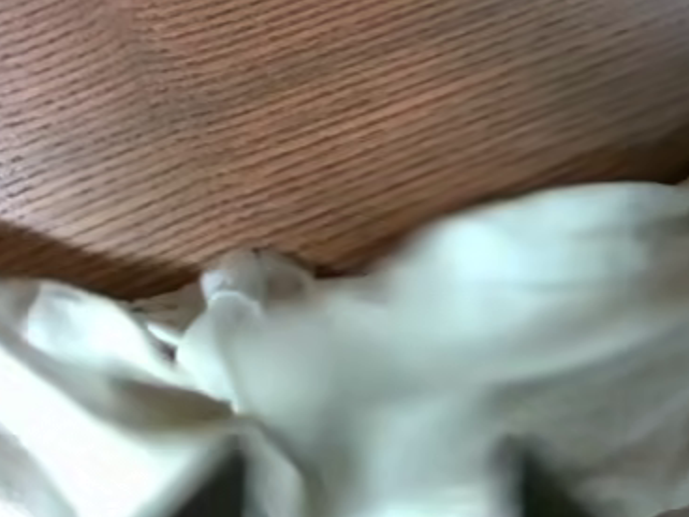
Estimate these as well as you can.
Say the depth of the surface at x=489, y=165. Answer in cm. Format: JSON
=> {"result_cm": 15.3}
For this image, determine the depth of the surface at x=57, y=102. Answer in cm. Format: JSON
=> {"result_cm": 13.7}
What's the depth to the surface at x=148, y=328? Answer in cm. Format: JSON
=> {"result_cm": 15.0}
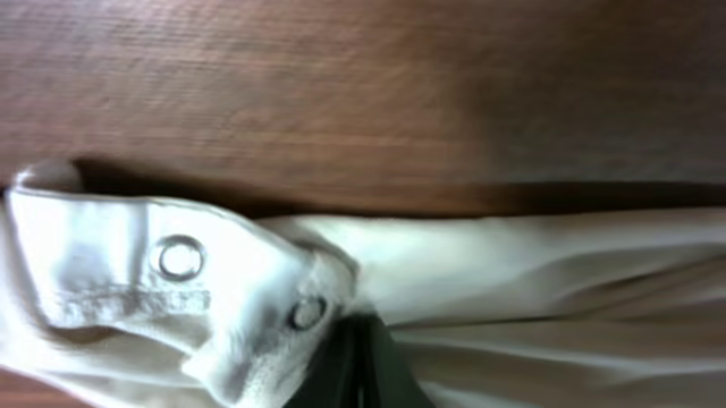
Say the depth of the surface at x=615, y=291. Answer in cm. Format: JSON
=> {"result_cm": 8.8}
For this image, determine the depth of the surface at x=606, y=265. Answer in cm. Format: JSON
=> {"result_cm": 8.4}
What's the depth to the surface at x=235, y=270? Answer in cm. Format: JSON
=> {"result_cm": 7.6}
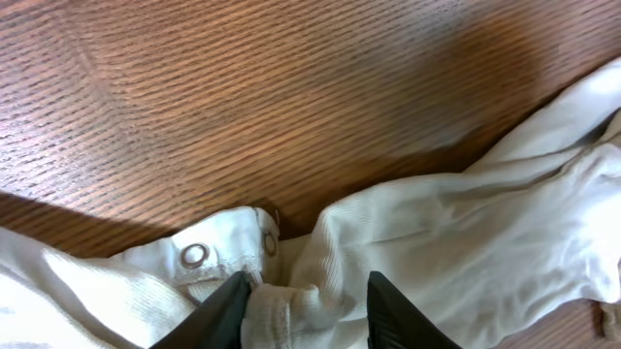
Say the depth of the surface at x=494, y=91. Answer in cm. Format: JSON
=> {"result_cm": 14.0}
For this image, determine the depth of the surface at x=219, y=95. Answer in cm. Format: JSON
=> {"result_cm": 10.9}
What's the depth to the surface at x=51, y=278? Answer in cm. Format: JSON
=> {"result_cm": 10.3}
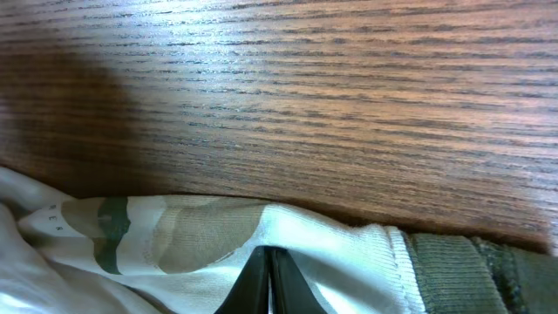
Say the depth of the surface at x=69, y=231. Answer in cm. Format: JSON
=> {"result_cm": 11.5}
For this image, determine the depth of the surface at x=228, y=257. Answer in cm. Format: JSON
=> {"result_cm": 9.4}
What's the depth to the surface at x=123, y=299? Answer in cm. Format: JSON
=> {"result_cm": 11.7}
